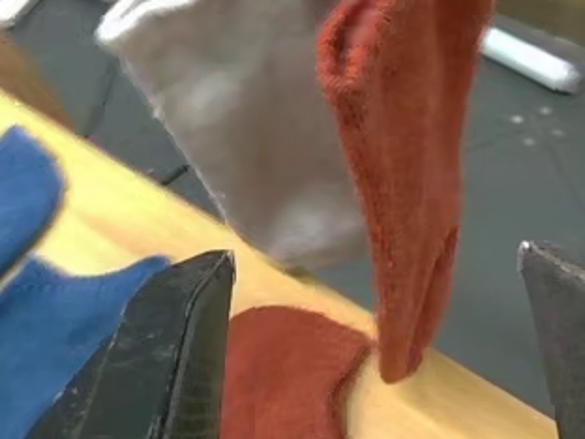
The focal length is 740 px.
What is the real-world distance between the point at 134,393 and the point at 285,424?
215 mm

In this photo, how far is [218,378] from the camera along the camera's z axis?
8.9 centimetres

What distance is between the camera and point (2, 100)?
0.40 metres

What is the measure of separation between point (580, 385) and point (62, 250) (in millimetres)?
296

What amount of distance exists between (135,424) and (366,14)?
0.09 meters

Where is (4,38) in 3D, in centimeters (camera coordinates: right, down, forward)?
(-19.4, -12.2, 49.5)

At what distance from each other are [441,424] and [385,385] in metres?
0.03

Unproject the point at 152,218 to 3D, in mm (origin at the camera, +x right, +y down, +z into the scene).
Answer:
(-64, 0, 343)

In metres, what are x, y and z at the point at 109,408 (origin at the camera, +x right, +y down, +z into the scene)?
(-0.017, 0.017, 0.067)

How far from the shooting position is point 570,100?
107.7 centimetres

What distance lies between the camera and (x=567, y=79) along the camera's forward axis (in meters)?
1.07

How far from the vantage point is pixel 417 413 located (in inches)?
10.71

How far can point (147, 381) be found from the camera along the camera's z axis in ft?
0.23

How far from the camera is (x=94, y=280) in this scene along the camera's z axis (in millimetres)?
326

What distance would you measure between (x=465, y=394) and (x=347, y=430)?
0.05 metres

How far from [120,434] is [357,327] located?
0.23 metres

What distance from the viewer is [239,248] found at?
0.32 meters

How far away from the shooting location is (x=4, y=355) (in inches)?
12.42
